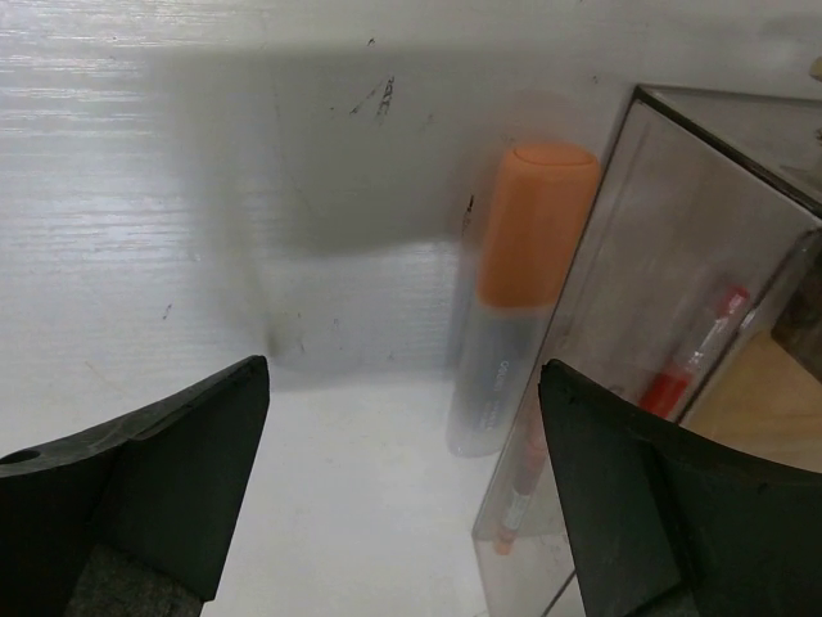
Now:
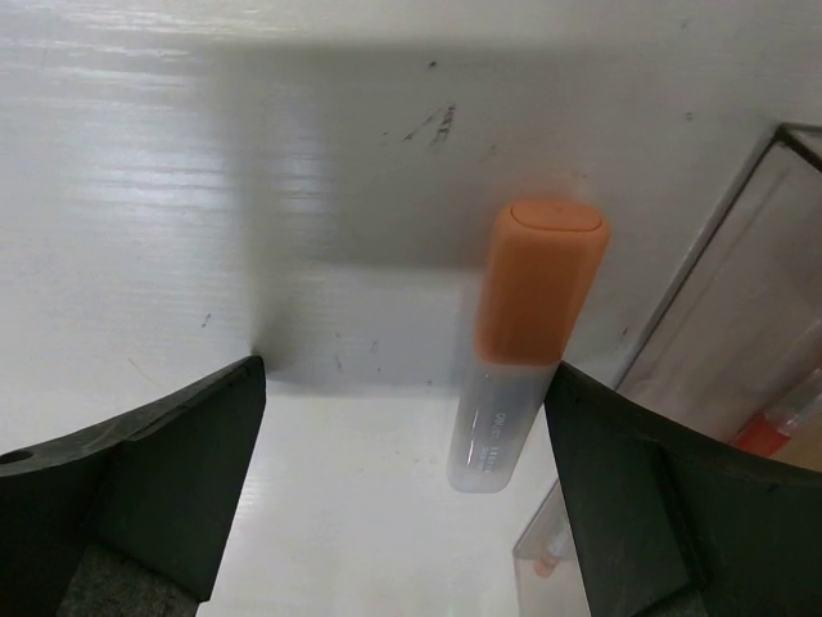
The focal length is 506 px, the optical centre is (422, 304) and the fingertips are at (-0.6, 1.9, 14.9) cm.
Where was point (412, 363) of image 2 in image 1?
[373, 338]
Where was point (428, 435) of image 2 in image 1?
[394, 414]
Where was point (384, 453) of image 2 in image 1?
[352, 438]
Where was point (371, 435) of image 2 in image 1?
[338, 420]
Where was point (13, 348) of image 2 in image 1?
out of view
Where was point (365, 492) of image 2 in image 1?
[335, 485]
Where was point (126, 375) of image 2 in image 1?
[84, 379]
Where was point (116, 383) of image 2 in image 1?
[72, 391]
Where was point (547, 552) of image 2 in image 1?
[503, 526]
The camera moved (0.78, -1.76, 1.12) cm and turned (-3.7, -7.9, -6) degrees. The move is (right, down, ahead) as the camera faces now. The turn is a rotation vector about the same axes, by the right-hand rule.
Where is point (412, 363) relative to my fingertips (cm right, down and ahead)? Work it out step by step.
In image 1: (373, 338)
Lens distortion: small
Corrected for the turn = (373, 338) rotated by (3.7, 7.9, 6) degrees = (441, 304)
Parallax in y = 304 - 363 = -59 px
Pixels from centre = 304 - 304 = 0 px
Depth = (focal length * move down - pixels from centre * move ahead) / parallax = (506 * (-1.76) - 0 * 1.12) / (-59) = (-890.56 - 0) / (-59) = -890.56 / (-59) = 15.1 cm
Right of the camera = (x - centre x) * depth / focal length = (412 - 422) * 15.1 / 506 = -0.3 cm
Down from the camera = (y - centre y) * depth / focal length = (363 - 304) * 15.1 / 506 = 1.8 cm
Offset = (right, down, depth) - fingertips = (-0.3, 1.8, 15.1) - (-0.6, 1.9, 14.9) = (0.3, -0.1, 0.2) cm
Would closing now pinch that exact spot? yes
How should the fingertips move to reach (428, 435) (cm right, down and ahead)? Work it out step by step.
In image 1: (394, 414)
Lens distortion: small
Corrected for the turn = (394, 414) rotated by (3.7, 7.9, 6) degrees = (454, 380)
Parallax in y = 380 - 435 = -55 px
Pixels from centre = 380 - 304 = 76 px
Depth = (focal length * move down - pixels from centre * move ahead) / parallax = (506 * (-1.76) - 76 * 1.12) / (-55) = (-890.56 - 85.12) / (-55) = -975.68 / (-55) = 17.7 cm
Right of the camera = (x - centre x) * depth / focal length = (428 - 422) * 17.7 / 506 = 0.2 cm
Down from the camera = (y - centre y) * depth / focal length = (435 - 304) * 17.7 / 506 = 4.6 cm
Offset = (right, down, depth) - fingertips = (0.2, 4.6, 17.7) - (-0.6, 1.9, 14.9) = (0.8, 2.7, 2.8) cm
Would closing now pinch that exact spot? no
